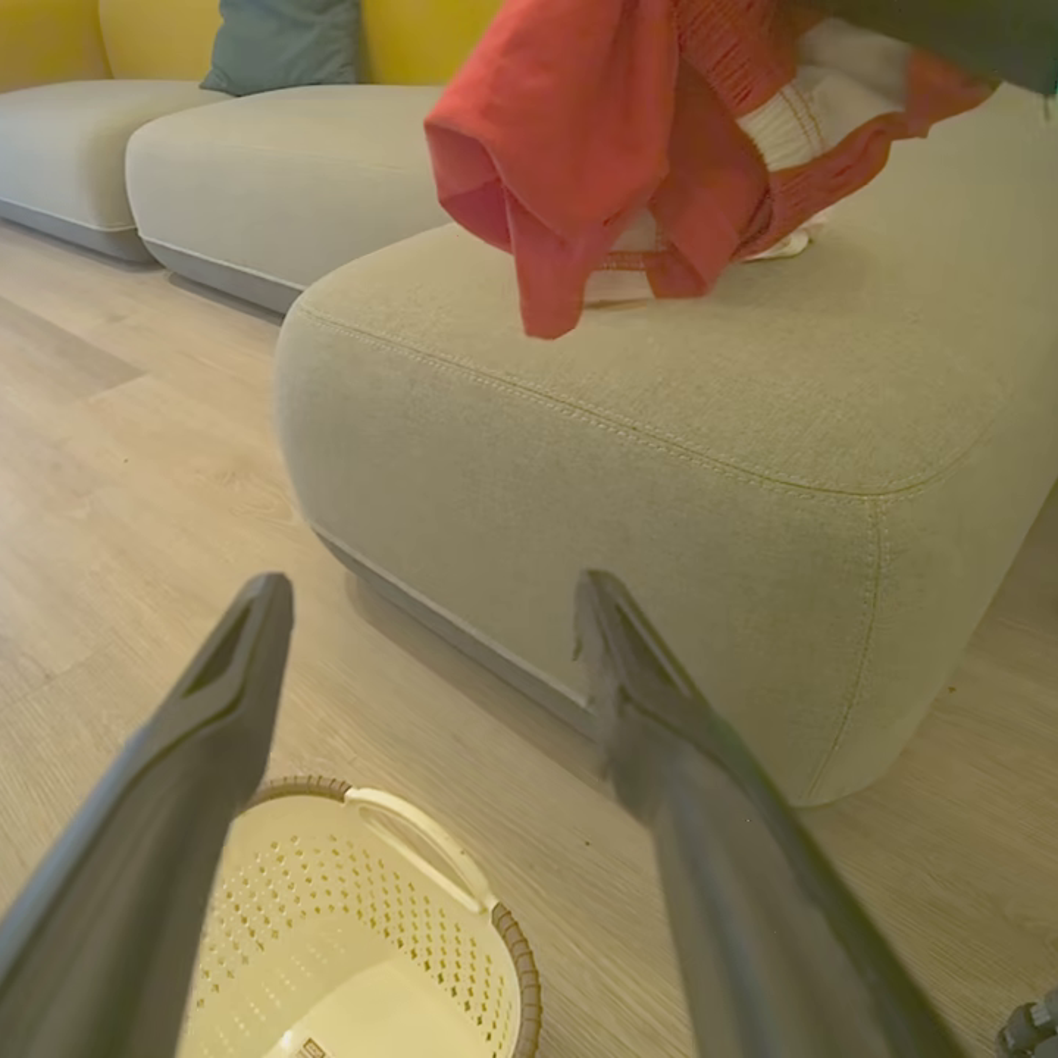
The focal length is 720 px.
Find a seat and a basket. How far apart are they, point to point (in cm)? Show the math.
Seat: at (695, 440), depth ≈ 39.5 cm
Basket: at (343, 942), depth ≈ 50.0 cm
Offset in the image plane ≈ 40.0 cm
Depth offset = 50.0 - 39.5 = 10.5 cm
Total distance = √(offset in the image plane² + depth offset²) = √(40.0² + 10.5²) = 41.4 cm
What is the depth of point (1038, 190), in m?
0.646
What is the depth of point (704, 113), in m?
0.402
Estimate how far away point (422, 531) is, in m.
0.570
